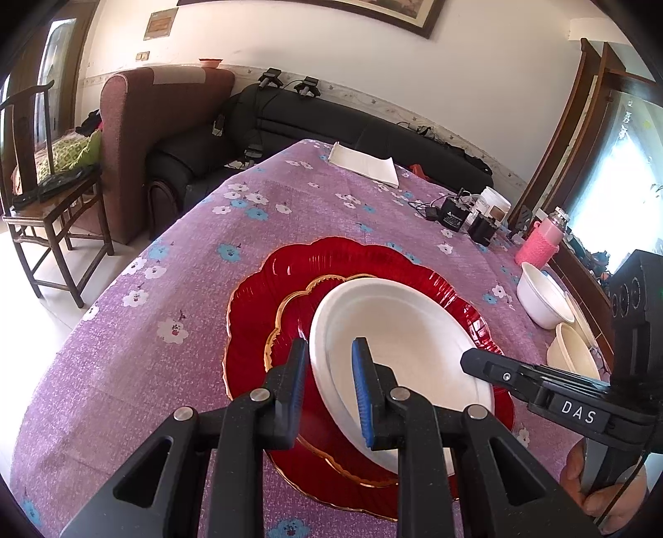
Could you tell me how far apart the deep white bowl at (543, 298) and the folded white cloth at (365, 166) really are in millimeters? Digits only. 494
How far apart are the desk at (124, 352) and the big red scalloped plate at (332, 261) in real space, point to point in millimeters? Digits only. 165
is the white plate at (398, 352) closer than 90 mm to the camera no
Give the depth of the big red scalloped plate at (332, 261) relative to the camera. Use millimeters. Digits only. 200
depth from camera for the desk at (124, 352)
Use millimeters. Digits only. 114
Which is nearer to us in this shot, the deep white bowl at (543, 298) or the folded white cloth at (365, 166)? deep white bowl
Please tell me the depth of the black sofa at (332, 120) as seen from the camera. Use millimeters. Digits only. 1296
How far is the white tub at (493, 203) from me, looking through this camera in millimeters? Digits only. 502
